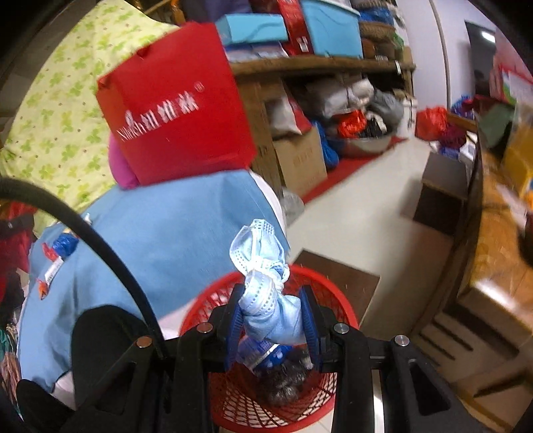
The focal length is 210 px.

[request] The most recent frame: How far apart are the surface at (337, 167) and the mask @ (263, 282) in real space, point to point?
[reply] 1.167 m
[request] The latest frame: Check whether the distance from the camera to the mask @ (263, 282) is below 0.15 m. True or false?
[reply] True
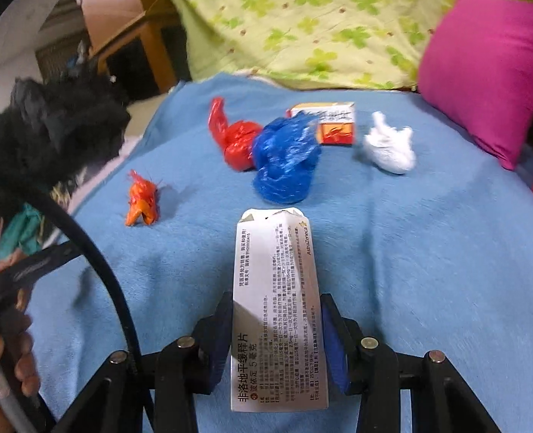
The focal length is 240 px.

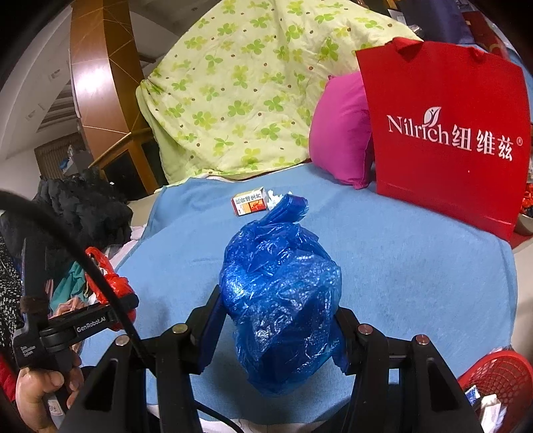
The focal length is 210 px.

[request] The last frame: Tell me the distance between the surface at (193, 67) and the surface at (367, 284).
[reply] 1.287 m
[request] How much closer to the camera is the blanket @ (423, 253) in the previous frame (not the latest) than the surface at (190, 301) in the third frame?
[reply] 0.181 m
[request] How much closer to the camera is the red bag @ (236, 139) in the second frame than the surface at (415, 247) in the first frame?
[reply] 0.363 m
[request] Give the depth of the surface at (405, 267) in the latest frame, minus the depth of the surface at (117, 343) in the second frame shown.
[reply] 0.101 m
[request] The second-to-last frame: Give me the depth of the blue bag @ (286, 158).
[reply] 0.182 m
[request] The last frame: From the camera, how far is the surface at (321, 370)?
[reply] 0.181 m
